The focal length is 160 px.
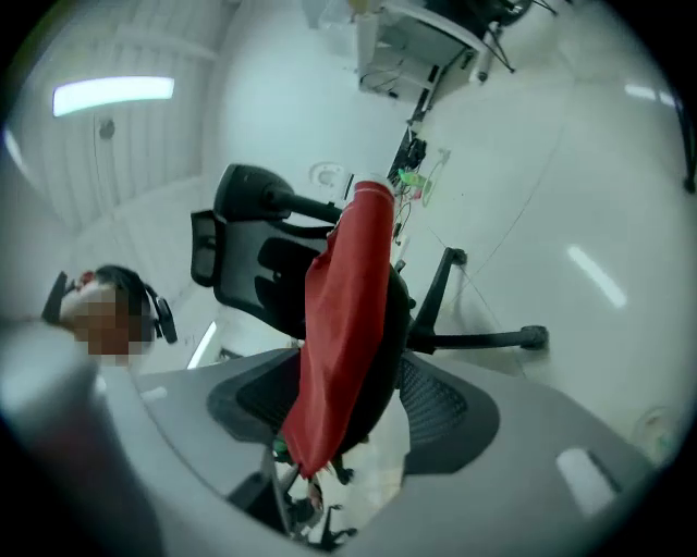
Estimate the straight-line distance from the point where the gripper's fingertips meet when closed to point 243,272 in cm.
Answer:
67.6

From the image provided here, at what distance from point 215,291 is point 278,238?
468mm

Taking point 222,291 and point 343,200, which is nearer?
point 222,291

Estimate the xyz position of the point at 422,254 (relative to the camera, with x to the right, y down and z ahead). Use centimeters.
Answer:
(39.0, -10.1, 84.2)

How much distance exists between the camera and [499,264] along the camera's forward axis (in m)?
0.375

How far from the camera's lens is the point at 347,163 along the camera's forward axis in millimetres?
1649

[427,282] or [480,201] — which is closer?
[480,201]

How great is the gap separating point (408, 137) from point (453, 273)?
165.4 cm

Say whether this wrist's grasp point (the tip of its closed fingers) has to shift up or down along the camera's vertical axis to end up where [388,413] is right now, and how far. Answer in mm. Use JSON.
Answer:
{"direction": "down", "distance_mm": 695}

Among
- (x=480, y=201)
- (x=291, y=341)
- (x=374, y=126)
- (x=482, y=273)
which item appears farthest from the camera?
(x=291, y=341)

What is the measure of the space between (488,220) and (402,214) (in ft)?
2.965

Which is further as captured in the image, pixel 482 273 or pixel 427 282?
pixel 427 282

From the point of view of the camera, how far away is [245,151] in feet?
5.129

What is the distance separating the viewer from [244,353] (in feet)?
10.800

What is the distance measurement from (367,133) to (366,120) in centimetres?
14.1

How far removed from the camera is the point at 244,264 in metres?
0.609

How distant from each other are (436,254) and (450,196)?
0.985 feet

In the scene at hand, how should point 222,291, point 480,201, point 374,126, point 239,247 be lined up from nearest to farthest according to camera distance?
point 480,201, point 239,247, point 222,291, point 374,126

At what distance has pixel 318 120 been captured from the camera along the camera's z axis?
136.4 cm

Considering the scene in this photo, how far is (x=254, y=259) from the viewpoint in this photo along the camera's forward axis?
0.586 metres

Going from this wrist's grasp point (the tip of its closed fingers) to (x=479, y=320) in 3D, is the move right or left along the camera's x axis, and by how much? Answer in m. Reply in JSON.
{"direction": "right", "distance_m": 0.388}

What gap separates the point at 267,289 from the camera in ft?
1.985

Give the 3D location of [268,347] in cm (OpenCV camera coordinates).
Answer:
(-194.0, 180.4, 354.5)

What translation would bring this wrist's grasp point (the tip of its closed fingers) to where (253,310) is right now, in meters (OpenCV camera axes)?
(-0.419, 0.115, 0.558)

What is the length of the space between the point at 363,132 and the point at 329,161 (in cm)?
48.7

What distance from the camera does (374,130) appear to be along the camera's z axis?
1.405 meters

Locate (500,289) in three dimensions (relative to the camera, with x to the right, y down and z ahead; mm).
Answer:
(409, 47, 354)
